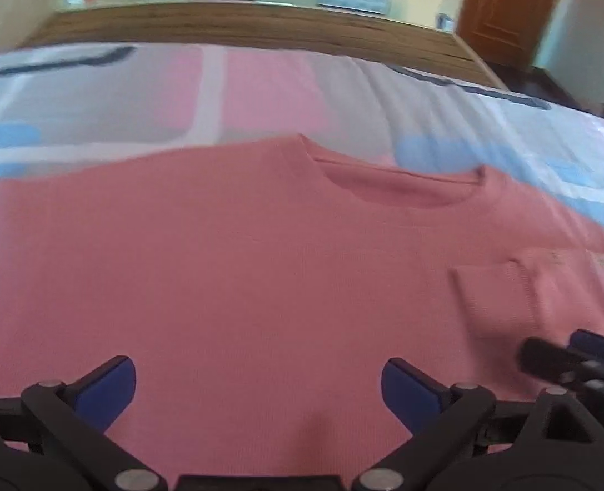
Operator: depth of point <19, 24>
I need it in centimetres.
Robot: In camera coordinates, point <19, 24> has a depth of 122.5 centimetres.
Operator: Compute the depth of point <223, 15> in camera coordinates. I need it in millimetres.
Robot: The estimated depth of point <223, 15> from the camera is 1511 millimetres.
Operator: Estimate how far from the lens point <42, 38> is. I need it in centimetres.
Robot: Point <42, 38> lies at roughly 130.7 centimetres from the camera.
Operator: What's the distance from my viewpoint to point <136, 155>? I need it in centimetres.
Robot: The depth of point <136, 155> is 27.9 centimetres.
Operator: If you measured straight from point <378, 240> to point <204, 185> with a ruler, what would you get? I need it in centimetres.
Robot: A straight line from point <378, 240> to point <204, 185> would be 11.4 centimetres long.
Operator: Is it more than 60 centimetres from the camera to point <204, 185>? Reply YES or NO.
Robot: NO
